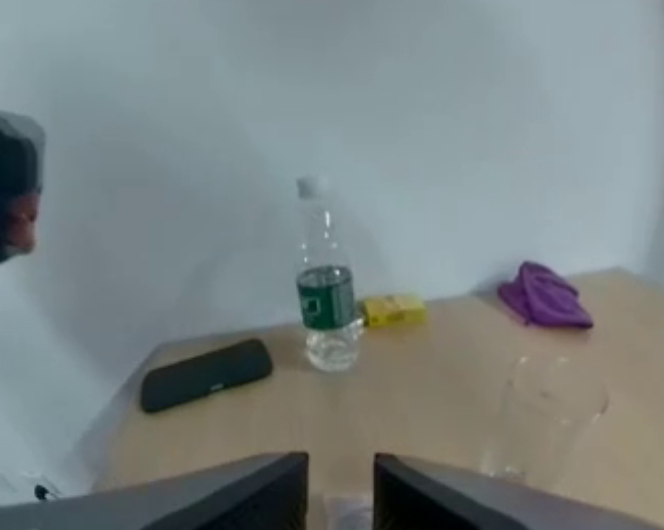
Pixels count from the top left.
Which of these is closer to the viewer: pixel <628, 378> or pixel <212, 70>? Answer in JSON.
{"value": "pixel <628, 378>"}
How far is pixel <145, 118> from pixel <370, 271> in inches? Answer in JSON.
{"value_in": 15.6}
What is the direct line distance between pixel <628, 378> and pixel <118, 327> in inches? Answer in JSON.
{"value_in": 29.3}
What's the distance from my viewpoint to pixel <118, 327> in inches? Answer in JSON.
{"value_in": 17.6}
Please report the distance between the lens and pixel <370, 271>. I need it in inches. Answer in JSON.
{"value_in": 19.5}
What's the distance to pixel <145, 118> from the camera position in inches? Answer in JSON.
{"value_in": 14.5}
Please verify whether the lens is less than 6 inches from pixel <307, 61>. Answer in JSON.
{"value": false}
